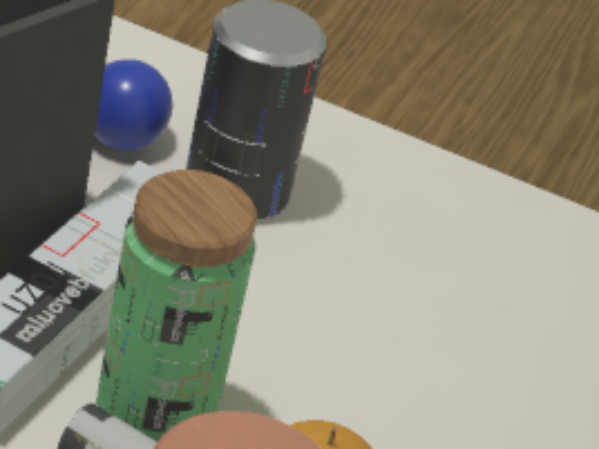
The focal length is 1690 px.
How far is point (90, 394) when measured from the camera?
88.6 centimetres

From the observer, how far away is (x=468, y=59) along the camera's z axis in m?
2.63

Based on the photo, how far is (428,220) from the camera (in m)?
1.06

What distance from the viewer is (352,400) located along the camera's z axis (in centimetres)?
92.2

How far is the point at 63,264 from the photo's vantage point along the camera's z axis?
0.90 metres
